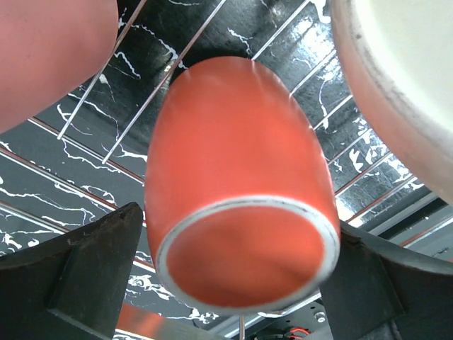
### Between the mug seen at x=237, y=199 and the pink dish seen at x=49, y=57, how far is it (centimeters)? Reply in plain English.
Approximately 7.3 centimetres.

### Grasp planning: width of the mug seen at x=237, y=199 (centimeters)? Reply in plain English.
Close to 6.3 centimetres.

